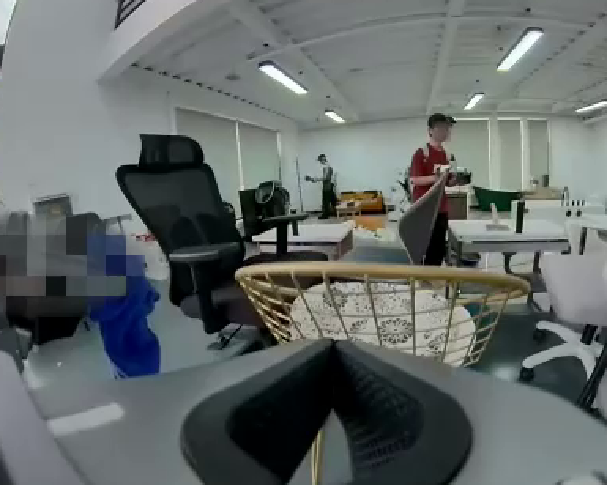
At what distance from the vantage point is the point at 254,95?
412.1 centimetres

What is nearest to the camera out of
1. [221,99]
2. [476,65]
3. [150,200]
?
[150,200]

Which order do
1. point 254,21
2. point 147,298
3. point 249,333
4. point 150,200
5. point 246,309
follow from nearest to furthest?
point 147,298
point 246,309
point 150,200
point 249,333
point 254,21

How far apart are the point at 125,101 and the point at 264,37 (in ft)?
6.681

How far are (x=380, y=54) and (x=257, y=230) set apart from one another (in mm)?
3761

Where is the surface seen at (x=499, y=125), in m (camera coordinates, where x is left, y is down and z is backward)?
(-4.360, -2.630, -3.940)

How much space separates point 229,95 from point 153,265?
11.050ft

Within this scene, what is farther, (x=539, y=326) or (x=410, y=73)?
(x=410, y=73)

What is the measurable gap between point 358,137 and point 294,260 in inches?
191.12

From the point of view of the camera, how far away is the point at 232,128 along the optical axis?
4.525 meters

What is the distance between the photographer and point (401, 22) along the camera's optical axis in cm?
167.4

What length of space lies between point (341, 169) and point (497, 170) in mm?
3702

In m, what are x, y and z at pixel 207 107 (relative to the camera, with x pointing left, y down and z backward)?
(1.751, -2.340, -3.754)

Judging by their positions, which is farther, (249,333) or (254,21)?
(254,21)

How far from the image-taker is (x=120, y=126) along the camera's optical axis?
2572mm

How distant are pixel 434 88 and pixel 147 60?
4.573m

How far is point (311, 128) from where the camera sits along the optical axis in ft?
17.643

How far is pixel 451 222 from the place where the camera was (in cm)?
141.4

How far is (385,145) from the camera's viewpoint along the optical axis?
4.876 meters

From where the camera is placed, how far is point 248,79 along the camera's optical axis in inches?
134.49

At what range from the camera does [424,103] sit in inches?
165.23

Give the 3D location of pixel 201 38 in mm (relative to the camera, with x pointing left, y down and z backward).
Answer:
(1239, -2279, -2103)

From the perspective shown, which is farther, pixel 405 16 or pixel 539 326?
pixel 405 16
